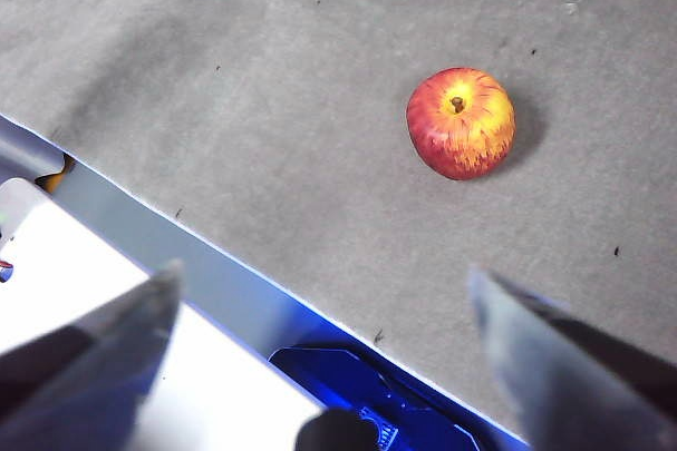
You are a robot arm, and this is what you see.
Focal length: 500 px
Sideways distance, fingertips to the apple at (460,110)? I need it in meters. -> Right: 0.086 m
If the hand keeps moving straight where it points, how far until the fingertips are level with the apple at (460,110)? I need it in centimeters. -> 20.8 cm
